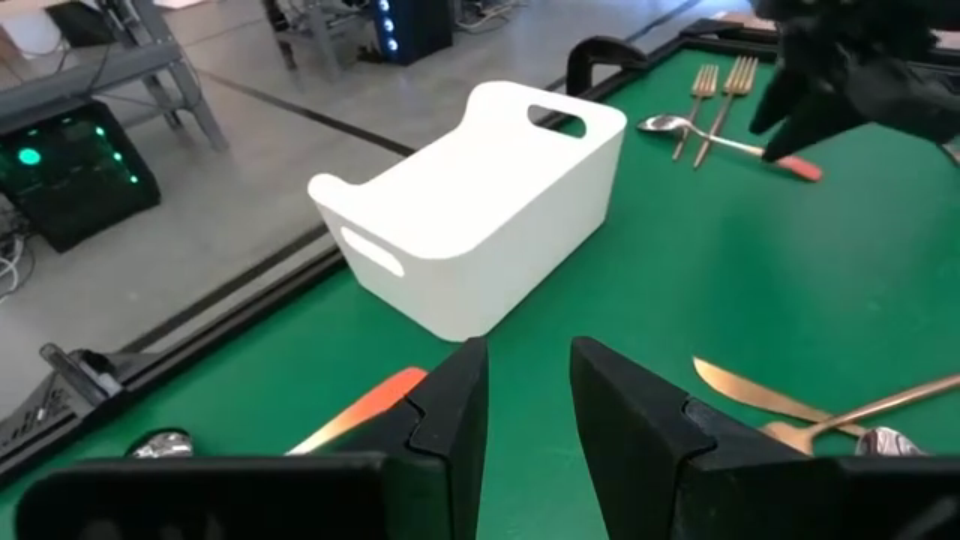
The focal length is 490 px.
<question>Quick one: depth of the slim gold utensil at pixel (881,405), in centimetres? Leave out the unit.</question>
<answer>24.6</answer>
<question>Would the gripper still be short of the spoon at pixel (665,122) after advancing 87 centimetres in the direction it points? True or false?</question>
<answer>False</answer>
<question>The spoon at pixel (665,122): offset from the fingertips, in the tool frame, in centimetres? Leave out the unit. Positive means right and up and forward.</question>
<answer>[16.2, 3.4, 39.4]</answer>
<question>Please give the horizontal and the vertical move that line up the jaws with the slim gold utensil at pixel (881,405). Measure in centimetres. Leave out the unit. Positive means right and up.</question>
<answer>[19.2, -9.2]</answer>
